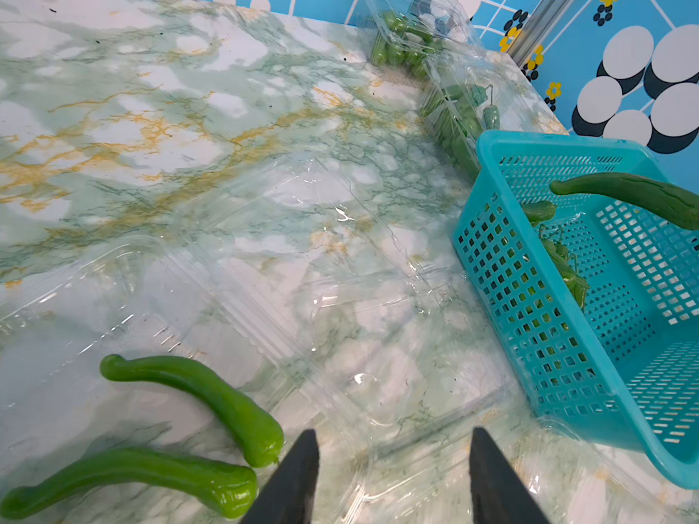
Query: Please say if the teal basket at x=648, y=369 is on the left or right of the tool. Answer in a sentence.
Result: I'm going with right.
Query: Which side would I find the container at x=7, y=405 on relative to my fingers, left or right? Tell me briefly.
Result: Easy: left.
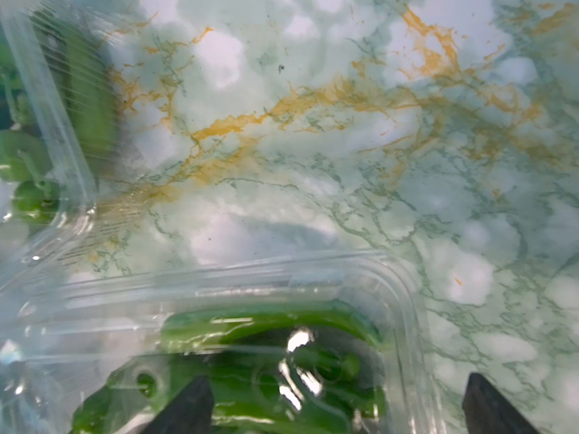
Query: Please say if the container at x=299, y=335 is on the left or right of the tool. Answer in a sentence.
Result: I'm going with left.
